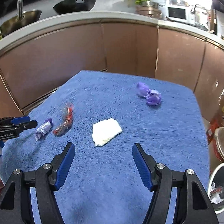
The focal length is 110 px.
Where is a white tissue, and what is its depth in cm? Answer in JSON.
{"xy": [106, 131], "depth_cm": 25.6}
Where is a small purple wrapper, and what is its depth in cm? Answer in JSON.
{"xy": [43, 128], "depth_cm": 27.4}
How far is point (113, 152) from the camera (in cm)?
23.3
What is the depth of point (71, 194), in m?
0.172
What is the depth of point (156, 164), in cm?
7.4
